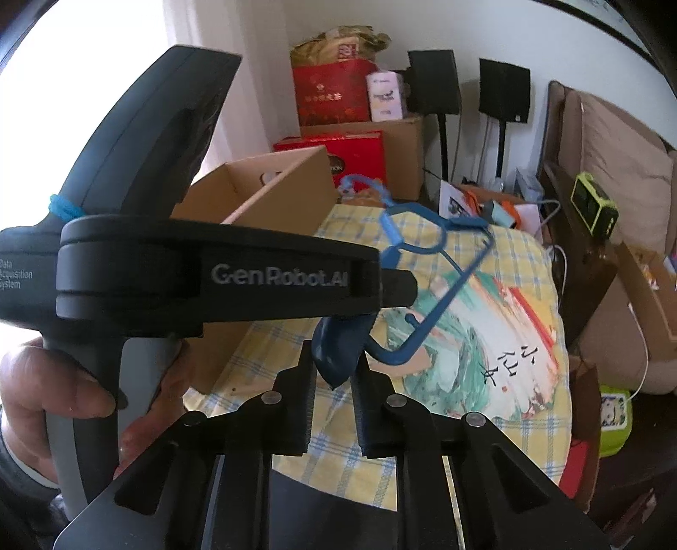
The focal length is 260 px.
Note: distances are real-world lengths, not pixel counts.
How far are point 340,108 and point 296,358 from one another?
2.382 ft

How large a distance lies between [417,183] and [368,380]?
787mm

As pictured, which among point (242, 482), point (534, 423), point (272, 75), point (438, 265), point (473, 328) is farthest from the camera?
point (272, 75)

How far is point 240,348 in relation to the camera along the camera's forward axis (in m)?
0.266

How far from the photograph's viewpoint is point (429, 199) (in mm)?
810

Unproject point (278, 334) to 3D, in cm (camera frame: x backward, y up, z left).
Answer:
(-27.4, -5.8, 5.9)

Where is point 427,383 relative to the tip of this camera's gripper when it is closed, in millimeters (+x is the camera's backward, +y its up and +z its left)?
(-78, -55, -82)

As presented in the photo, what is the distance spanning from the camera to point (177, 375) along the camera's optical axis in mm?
72

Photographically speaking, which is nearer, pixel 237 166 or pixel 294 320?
pixel 294 320

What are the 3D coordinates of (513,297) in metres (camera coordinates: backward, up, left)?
(-0.253, -0.020, -0.213)

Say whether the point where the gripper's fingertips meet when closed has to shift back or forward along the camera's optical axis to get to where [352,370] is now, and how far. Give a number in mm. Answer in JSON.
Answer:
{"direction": "back", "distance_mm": 26}

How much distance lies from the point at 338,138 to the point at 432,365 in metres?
0.629

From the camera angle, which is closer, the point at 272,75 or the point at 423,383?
the point at 423,383

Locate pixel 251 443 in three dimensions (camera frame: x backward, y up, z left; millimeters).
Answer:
(-60, -46, 23)

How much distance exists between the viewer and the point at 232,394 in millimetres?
224

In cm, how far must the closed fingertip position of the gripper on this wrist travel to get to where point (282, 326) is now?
16.3

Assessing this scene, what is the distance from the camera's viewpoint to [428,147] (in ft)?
3.008

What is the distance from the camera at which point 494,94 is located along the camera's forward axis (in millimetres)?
581

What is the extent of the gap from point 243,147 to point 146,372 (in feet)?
2.053

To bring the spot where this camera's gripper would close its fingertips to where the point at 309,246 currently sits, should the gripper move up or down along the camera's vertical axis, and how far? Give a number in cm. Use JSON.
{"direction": "up", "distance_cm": 4.3}

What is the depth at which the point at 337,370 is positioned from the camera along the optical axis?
0.104m

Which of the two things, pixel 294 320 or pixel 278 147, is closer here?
pixel 294 320

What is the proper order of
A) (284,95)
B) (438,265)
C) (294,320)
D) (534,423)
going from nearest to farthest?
(534,423)
(294,320)
(438,265)
(284,95)

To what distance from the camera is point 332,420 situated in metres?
0.198

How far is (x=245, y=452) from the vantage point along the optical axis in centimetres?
5.6

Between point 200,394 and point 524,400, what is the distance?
12.44 inches

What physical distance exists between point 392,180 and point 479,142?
19.52 inches
